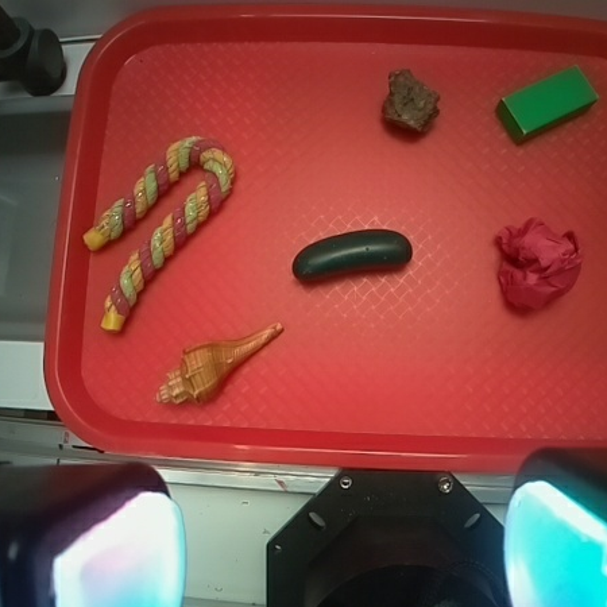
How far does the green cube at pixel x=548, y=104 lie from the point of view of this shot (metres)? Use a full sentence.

Measured from the camera, the green cube at pixel x=548, y=104 is 0.283 metres away.

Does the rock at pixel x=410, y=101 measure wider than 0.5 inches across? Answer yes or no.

Yes.

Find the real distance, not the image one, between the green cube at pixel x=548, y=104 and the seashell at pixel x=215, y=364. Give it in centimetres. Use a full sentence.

distance from the green cube at pixel x=548, y=104 to the seashell at pixel x=215, y=364 is roughly 27.3 centimetres

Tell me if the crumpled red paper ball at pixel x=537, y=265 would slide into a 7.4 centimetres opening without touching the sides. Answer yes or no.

Yes.

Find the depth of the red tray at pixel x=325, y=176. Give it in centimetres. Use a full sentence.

The red tray at pixel x=325, y=176 is at a depth of 29.6 centimetres.

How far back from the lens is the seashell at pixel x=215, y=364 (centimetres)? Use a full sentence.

Looking through the camera, the seashell at pixel x=215, y=364 is about 26.7 centimetres away.

